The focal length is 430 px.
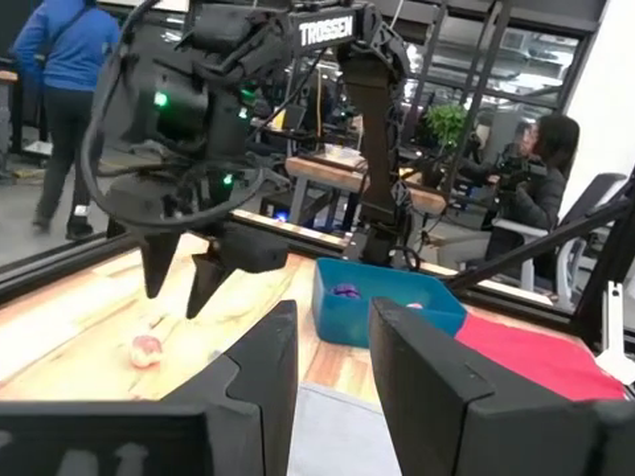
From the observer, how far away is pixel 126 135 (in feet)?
0.980

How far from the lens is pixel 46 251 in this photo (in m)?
2.311

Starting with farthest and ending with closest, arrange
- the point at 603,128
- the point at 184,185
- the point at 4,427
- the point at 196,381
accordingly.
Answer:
1. the point at 603,128
2. the point at 184,185
3. the point at 196,381
4. the point at 4,427

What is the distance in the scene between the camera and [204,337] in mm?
467

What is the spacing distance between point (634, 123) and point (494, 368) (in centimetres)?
455.4

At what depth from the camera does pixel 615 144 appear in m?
3.780

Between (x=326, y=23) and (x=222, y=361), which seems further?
(x=326, y=23)

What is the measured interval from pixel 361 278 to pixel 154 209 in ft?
1.229

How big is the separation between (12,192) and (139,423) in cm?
378.5

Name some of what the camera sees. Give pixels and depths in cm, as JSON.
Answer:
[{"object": "pink fruit", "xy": [146, 349], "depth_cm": 40.5}]

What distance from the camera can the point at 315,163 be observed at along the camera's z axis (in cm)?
210.8

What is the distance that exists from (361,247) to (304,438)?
490 mm

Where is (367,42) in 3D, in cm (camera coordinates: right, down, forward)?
(5.4, -21.6, 47.8)

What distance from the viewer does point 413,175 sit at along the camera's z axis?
207.9 centimetres

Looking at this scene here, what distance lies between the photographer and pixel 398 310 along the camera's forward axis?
0.321ft

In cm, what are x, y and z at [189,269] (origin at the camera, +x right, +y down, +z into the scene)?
(-19.0, 4.6, 62.6)

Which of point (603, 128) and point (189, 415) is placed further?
point (603, 128)

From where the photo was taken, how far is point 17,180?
3.267 m
